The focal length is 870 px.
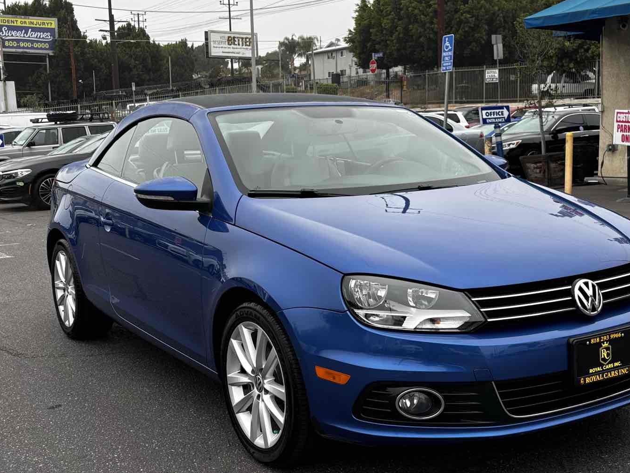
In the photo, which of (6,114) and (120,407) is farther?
(6,114)

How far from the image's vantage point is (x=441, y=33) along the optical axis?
29690 mm

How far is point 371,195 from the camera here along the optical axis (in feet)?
13.3

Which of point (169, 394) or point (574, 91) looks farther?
point (574, 91)

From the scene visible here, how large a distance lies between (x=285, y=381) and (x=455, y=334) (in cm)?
74

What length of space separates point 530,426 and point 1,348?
13.3 ft

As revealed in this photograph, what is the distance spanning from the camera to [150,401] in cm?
469

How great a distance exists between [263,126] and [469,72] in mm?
39671

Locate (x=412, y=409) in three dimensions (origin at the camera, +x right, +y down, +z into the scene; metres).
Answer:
(0.36, 0.63, 3.17)

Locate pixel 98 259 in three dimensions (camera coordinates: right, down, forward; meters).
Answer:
(-1.28, 0.14, 5.26)

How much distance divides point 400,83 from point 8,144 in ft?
100

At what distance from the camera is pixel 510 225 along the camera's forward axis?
11.9 ft

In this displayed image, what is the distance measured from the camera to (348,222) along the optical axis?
3.60m

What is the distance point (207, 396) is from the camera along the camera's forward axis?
185 inches

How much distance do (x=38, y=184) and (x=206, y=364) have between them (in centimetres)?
1306

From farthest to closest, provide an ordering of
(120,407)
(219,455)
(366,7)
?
(366,7) > (120,407) > (219,455)

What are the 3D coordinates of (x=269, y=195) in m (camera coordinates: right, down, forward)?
(-0.20, -0.19, 4.01)

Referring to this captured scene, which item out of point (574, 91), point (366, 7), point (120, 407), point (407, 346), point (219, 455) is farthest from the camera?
point (366, 7)

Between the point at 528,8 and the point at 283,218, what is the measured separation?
248 feet

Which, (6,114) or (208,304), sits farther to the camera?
(6,114)

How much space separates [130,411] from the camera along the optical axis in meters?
4.56

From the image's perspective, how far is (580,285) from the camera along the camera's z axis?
129 inches

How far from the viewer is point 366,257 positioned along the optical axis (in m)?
3.29
